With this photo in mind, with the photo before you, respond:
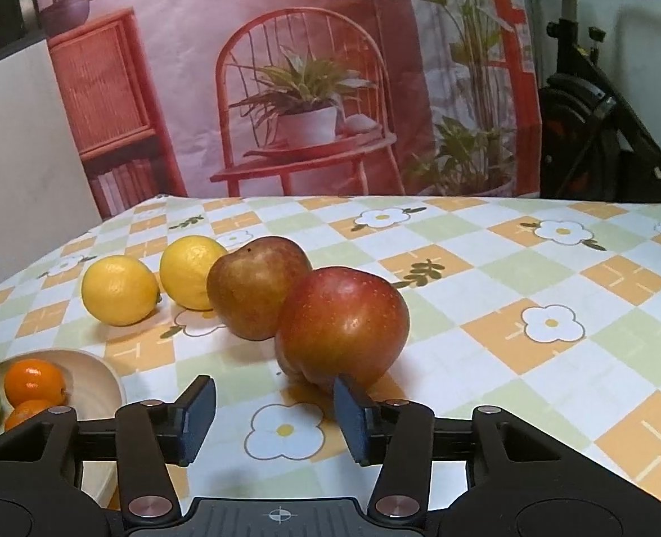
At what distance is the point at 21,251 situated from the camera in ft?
3.53

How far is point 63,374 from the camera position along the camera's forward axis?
0.729 feet

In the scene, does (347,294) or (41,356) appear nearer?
(347,294)

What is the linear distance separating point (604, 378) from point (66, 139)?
129.7 cm

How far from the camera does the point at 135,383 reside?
0.771 feet

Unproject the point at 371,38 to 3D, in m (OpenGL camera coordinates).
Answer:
(0.112, 0.547, -0.893)

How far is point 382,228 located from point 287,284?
0.18m

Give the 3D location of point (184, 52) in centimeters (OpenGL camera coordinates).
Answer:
(-30.0, 47.3, -78.1)

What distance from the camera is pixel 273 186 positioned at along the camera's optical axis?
96.8cm

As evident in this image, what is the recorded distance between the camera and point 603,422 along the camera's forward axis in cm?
15.2

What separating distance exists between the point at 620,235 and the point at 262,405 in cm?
32.4

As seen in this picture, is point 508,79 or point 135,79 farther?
point 508,79

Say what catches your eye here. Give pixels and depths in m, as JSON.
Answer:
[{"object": "red apple", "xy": [342, 325], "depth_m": 0.178}]

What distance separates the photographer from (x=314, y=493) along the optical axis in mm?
153

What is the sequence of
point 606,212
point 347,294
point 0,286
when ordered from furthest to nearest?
point 0,286, point 606,212, point 347,294

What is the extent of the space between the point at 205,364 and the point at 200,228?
275 mm

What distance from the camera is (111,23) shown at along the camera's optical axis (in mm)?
698

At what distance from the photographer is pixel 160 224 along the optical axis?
0.54 metres
